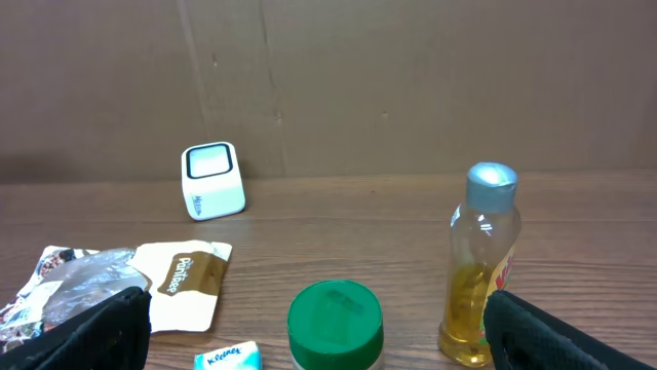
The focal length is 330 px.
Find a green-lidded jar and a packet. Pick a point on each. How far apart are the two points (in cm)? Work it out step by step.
Green-lidded jar: pixel (336, 313), depth ≈ 22.6 cm
Packet: pixel (177, 270), depth ≈ 37.5 cm
Gap in the image plane ≈ 17.5 cm
Depth gap = 37.5 - 22.6 = 14.9 cm
Distance = sqrt(gap in the image plane^2 + depth gap^2) = sqrt(17.5^2 + 14.9^2) = 23.0 cm
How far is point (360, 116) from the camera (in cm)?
58.4
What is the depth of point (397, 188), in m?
0.573
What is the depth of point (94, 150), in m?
0.705
